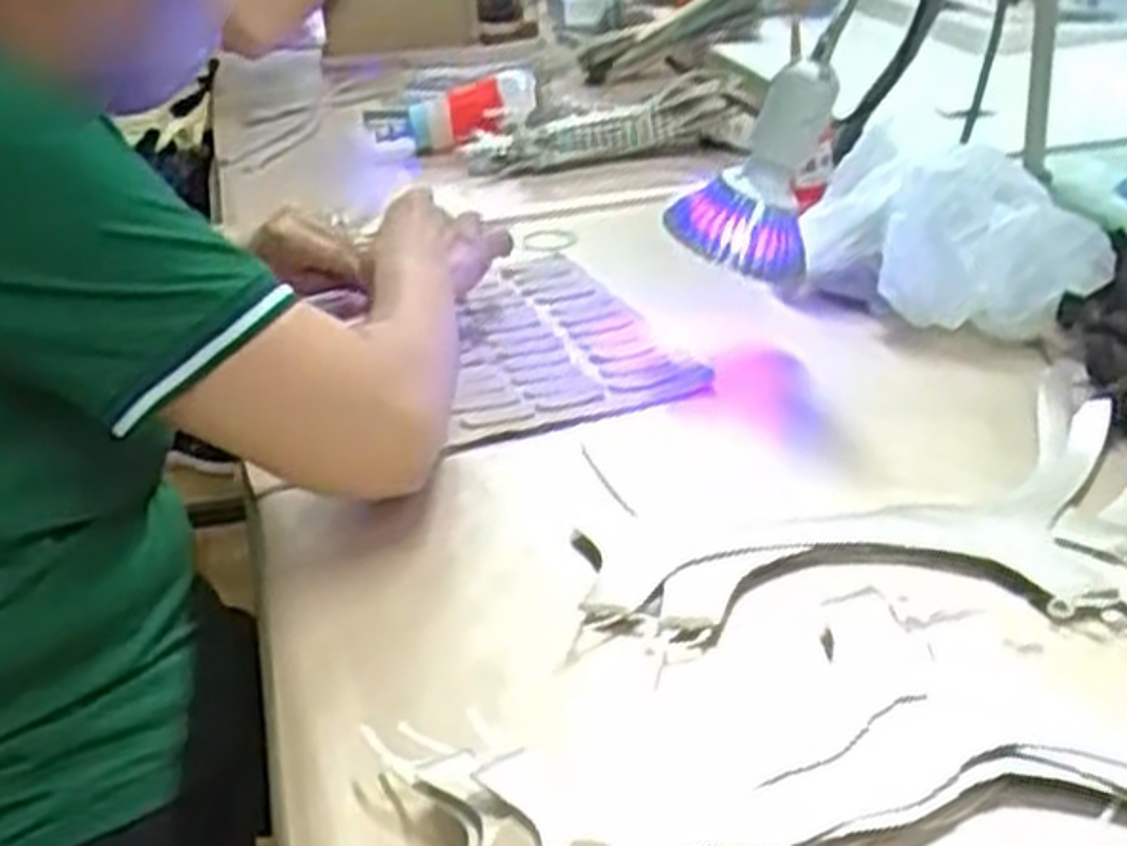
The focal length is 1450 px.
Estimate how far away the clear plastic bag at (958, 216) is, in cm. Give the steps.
Edge pixels: (830, 182), (1110, 282)
True size ~ 18.2 cm
Size in pixels = sqrt((1110 - 830)**2 + (282 - 182)**2) = 297 px
Depth = focal length * true size / size in pixels = 1450 * 18.2 / 297 = 88.9 cm
